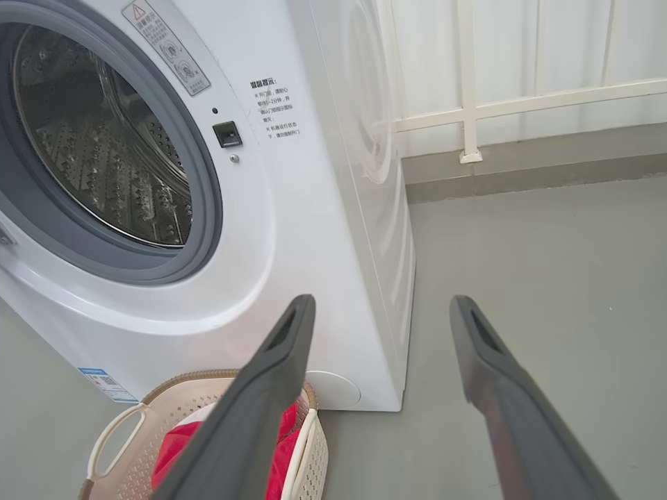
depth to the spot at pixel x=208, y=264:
45.0 cm
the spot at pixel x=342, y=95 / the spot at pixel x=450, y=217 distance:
74.8 cm
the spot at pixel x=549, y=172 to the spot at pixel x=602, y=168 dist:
14.9 cm
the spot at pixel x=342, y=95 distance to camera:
36.0 cm
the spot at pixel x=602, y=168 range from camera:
95.3 cm
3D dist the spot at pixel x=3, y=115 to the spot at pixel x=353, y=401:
60.7 cm
